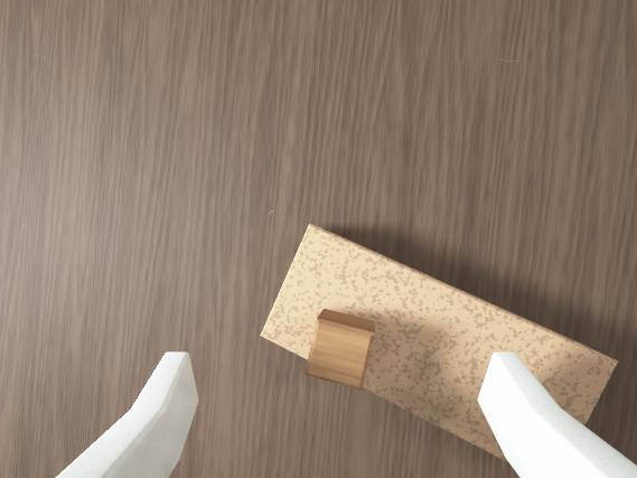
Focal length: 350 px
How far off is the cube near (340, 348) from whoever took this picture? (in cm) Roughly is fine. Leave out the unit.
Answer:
12
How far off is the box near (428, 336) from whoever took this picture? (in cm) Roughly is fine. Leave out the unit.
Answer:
13
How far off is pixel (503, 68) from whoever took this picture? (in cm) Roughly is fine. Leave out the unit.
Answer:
15
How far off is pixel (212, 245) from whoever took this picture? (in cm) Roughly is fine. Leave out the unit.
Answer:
17
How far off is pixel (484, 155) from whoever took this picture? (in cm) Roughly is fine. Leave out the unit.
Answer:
15
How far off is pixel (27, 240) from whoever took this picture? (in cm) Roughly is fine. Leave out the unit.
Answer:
18
